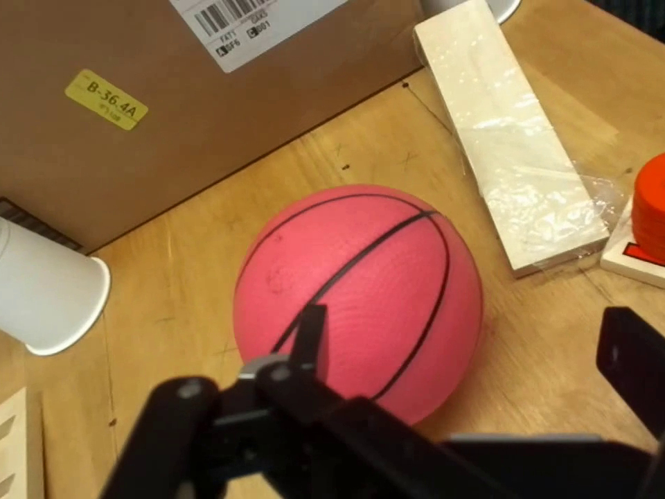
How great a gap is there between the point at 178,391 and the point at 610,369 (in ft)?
0.403

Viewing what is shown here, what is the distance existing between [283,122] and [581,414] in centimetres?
30.3

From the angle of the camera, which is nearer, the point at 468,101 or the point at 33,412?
the point at 468,101

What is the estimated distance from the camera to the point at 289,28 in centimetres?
35.8

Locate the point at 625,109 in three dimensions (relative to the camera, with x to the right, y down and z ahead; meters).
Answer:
(0.185, -0.088, 0.308)

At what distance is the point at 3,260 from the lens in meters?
0.375

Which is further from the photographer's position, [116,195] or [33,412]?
[116,195]

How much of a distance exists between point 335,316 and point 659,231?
0.515 ft

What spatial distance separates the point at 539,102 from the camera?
341 millimetres

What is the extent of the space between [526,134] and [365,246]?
16.6 cm

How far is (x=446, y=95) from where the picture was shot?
1.119 ft

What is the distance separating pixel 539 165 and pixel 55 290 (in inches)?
14.16

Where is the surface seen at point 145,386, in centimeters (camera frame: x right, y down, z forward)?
(-13.0, 9.6, 36.5)

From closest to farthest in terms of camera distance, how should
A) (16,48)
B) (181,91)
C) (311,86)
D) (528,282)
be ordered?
(528,282) < (16,48) < (181,91) < (311,86)

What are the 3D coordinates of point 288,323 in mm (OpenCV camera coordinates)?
(-16, 27, 188)

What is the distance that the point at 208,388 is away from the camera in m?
0.109

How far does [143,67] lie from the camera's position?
13.96 inches

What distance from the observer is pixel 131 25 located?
0.332 metres

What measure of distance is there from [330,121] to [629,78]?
22.4cm

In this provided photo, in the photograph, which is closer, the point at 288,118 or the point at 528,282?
the point at 528,282

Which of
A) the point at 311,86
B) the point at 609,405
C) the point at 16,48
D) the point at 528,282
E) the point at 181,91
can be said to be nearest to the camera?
the point at 609,405

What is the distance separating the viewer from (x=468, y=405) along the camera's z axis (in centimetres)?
25.8

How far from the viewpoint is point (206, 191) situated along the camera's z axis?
1.485 ft
